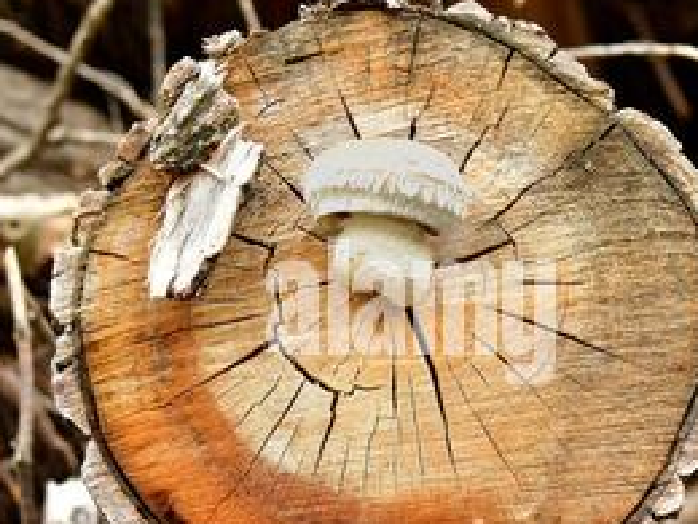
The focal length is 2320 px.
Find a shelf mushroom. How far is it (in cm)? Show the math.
Position in the image: (385, 213)
Edge pixels: (374, 138), (401, 304)
Size in pixels = √((401 - 374)² + (304 - 138)²) = 168 px
Actual size ≈ 5.9 cm
Distance from the camera = focal length · actual size / size in pixels = 2320 · 5.9 / 168 = 81.5 cm
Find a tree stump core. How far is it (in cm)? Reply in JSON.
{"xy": [414, 396], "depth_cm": 81.8}
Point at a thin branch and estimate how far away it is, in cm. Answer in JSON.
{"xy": [25, 439], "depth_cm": 97.4}
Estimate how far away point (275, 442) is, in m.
0.813
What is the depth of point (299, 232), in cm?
84.3
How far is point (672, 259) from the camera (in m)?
0.828
